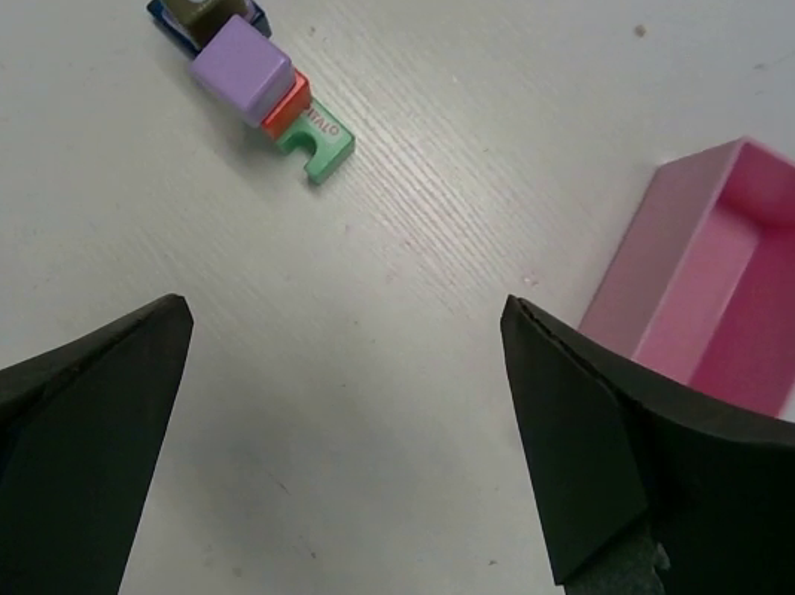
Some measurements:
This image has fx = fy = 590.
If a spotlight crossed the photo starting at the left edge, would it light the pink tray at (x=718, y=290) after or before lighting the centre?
after
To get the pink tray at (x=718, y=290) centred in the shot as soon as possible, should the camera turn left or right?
right
